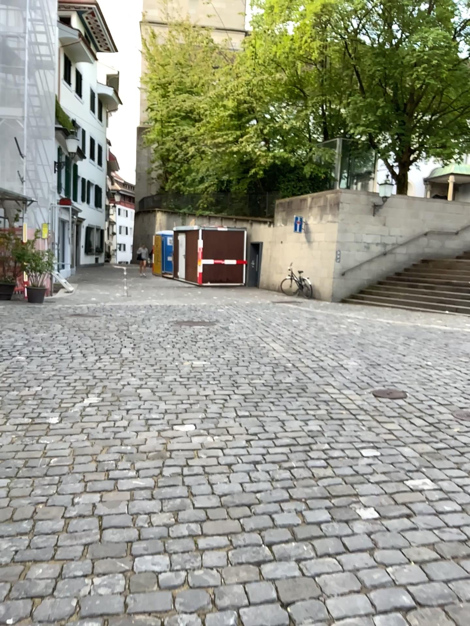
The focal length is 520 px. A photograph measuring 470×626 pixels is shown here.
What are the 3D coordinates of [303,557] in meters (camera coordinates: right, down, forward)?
(0.29, 1.05, 2.24)

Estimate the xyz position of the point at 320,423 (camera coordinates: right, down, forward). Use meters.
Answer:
(0.64, 0.85, 3.99)

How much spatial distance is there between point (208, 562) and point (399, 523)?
956 mm

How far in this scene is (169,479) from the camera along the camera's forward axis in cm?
297

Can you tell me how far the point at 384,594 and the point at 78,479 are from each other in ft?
5.69

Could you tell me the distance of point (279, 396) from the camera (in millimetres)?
4707

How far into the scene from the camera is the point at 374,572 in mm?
2150

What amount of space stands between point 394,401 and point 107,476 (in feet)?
8.76

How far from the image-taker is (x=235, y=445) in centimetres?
351

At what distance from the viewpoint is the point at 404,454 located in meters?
3.37

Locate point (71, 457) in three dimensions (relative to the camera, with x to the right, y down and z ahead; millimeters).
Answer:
(-1019, 904, 3242)

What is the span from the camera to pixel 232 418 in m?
4.07

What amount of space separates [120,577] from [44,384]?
10.0ft

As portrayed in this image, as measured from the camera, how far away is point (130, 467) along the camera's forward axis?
3121 millimetres

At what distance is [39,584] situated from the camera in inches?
80.8

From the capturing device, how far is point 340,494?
281 cm
